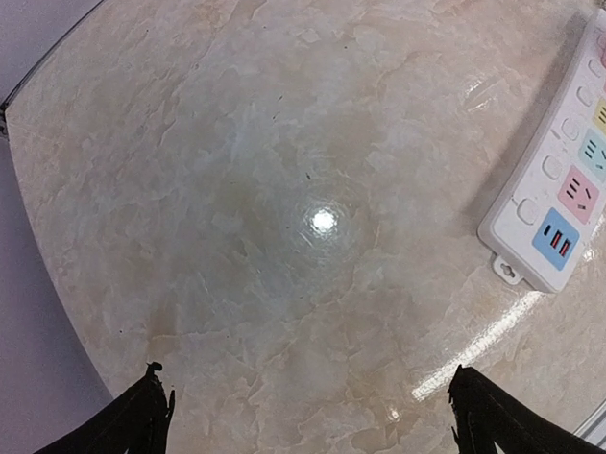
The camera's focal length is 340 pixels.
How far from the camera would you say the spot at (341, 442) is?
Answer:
23.1 centimeters
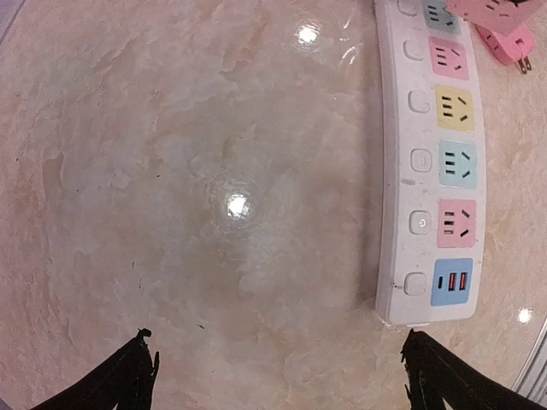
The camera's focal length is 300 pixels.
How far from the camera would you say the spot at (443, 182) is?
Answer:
18.6 centimeters
